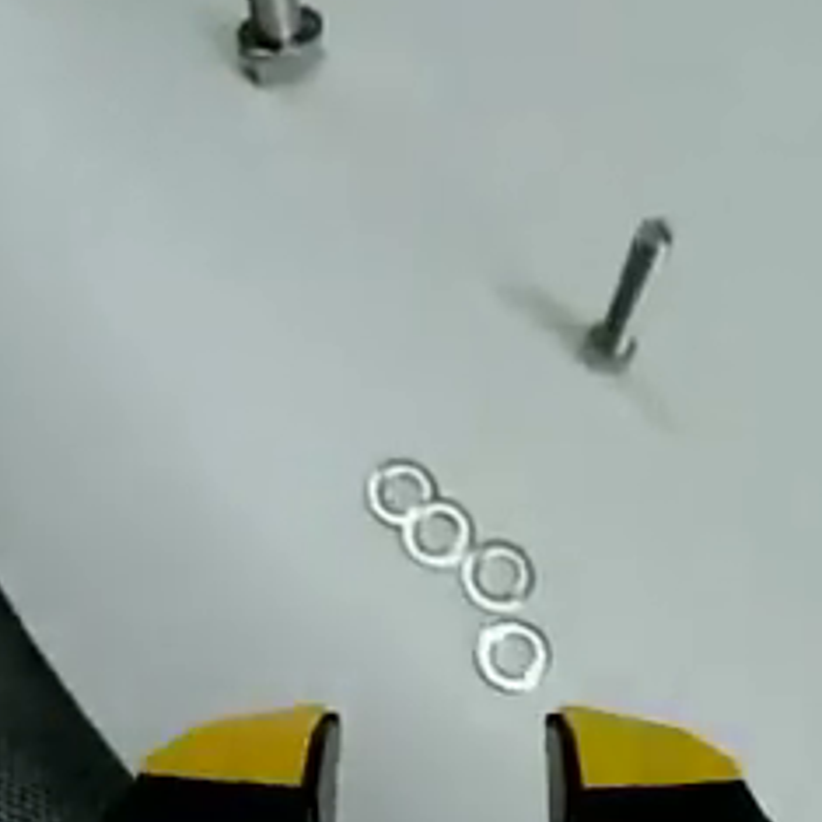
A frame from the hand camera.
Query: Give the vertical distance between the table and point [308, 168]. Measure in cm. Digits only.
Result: 0.0
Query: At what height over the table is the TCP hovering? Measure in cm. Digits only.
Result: 5.2
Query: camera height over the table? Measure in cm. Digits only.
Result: 19.1
